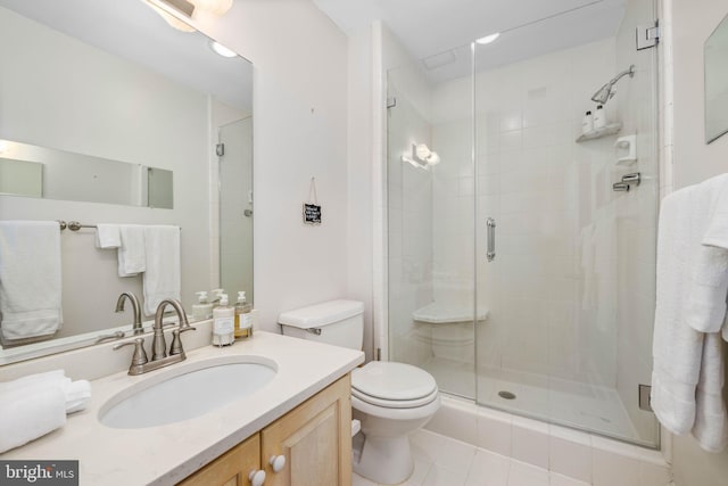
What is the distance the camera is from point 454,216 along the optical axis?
93.1 inches

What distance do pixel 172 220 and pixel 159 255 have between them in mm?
128

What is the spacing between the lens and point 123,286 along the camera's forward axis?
2.93ft

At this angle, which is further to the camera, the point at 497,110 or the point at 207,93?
the point at 497,110

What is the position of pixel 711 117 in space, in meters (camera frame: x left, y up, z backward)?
(-1.09, 0.39, -0.92)

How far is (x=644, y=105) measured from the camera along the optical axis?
1.43 meters

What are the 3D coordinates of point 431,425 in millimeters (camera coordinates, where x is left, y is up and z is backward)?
(-385, -1036, -1662)

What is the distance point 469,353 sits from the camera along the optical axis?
7.04 ft

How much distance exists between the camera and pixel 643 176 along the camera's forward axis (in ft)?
4.83

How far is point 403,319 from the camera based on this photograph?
204cm

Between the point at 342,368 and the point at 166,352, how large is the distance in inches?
21.9

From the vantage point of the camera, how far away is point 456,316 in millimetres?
2211

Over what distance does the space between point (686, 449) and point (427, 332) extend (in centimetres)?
138

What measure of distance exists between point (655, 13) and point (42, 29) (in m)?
2.28

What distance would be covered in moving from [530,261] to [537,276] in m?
0.11

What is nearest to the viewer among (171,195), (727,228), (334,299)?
(727,228)

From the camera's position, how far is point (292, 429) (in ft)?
2.31

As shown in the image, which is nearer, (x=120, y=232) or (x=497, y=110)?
(x=120, y=232)

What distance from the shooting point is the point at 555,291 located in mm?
2041

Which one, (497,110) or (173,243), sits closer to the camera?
(173,243)

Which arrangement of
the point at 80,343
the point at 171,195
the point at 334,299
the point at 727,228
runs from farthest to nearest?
the point at 334,299 > the point at 171,195 > the point at 80,343 > the point at 727,228

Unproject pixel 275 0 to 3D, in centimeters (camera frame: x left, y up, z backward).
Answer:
(42, 116, -140)

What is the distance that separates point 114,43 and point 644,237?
2.31 m
